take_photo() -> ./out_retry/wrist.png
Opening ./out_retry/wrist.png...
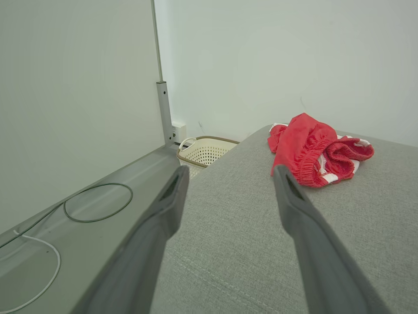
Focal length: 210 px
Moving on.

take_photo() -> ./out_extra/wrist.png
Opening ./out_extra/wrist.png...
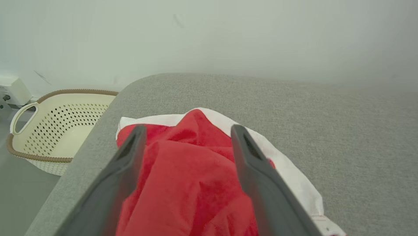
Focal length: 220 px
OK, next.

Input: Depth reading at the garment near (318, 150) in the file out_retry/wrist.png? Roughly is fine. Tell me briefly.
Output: The garment near (318, 150) in the file out_retry/wrist.png sits about 30 centimeters away.
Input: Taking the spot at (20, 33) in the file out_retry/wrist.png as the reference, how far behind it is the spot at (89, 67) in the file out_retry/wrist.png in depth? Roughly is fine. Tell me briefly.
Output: About 15 centimeters.
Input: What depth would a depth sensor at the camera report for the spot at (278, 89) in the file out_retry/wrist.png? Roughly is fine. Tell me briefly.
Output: Estimated at 71 centimeters.
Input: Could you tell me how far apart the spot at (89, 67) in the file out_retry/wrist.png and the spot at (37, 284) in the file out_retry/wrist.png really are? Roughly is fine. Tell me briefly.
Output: Somewhere around 63 centimeters.
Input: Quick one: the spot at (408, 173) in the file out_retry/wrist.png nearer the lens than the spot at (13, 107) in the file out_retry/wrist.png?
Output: yes
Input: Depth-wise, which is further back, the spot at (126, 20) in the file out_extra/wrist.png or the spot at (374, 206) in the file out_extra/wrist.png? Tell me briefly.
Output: That would be the spot at (126, 20) in the file out_extra/wrist.png.
